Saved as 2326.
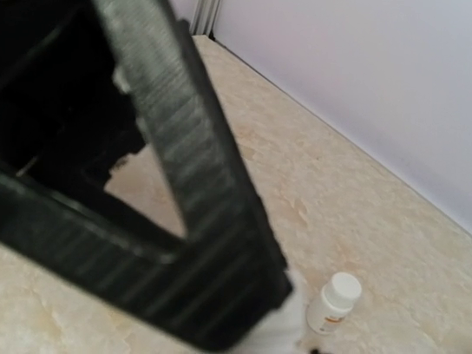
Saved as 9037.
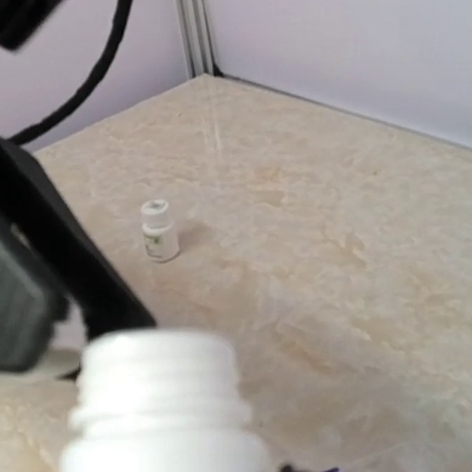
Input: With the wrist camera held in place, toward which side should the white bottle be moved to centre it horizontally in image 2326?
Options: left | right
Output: left
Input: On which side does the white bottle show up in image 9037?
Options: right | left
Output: left
